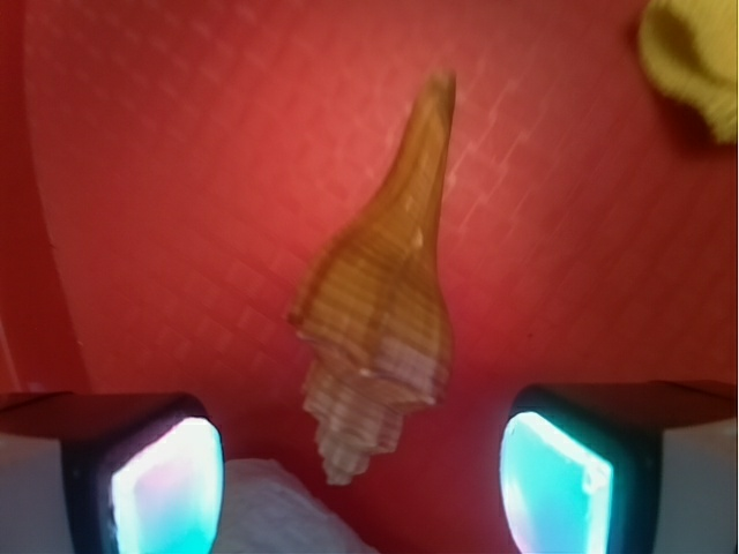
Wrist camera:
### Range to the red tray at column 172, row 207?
4.2 inches.

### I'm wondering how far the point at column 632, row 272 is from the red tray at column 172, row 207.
4.9 inches.

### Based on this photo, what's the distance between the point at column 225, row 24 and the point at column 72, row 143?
2.3 inches.

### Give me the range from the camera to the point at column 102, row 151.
4.2 inches.

